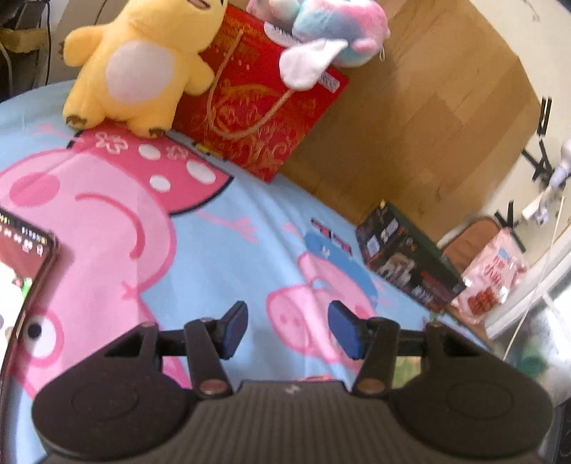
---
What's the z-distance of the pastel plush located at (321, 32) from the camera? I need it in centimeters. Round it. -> 23 cm
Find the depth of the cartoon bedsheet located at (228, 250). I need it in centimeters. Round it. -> 22 cm
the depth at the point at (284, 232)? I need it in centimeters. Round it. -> 30 cm
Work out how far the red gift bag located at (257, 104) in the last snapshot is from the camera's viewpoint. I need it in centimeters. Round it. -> 31 cm
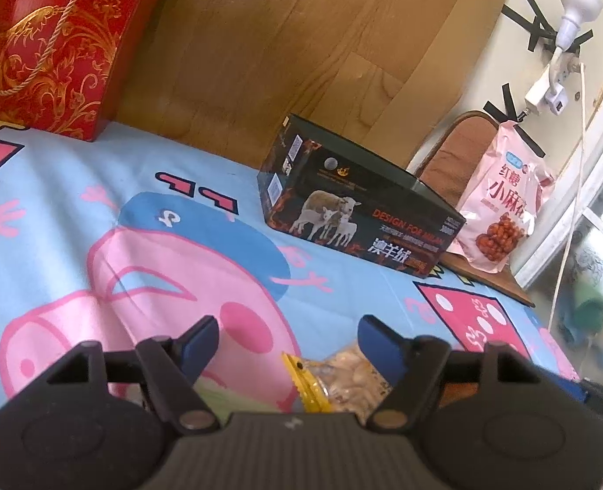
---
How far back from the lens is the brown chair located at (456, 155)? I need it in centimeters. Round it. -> 46 cm
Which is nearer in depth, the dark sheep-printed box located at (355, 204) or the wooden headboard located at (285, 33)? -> The dark sheep-printed box
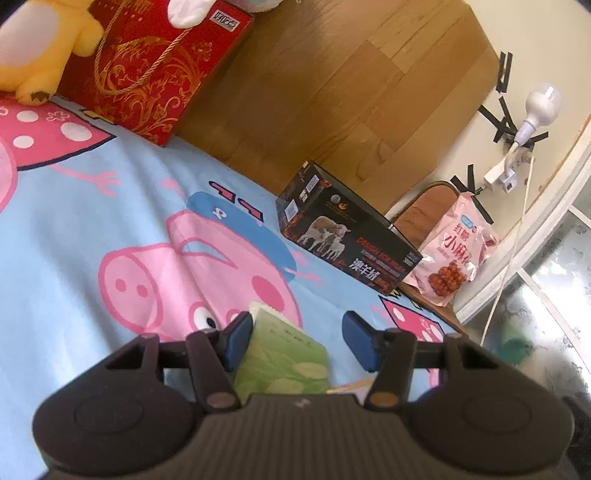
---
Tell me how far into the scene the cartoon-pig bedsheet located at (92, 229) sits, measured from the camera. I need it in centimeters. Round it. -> 13 cm
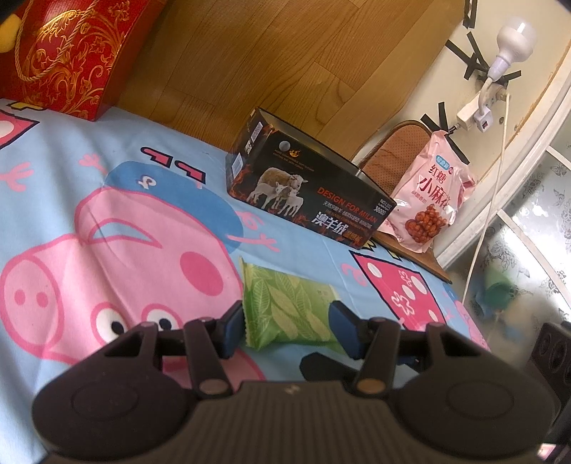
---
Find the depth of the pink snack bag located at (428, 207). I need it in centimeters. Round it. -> 46 cm
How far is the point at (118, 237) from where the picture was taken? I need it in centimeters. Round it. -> 14 cm
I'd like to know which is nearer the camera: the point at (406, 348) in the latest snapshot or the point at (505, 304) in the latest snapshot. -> The point at (406, 348) in the latest snapshot
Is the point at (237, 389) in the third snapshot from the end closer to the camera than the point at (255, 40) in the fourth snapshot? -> Yes
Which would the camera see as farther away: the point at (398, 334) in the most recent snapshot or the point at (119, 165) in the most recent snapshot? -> The point at (119, 165) in the most recent snapshot
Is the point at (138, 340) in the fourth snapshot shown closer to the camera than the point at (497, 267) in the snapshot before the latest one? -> Yes
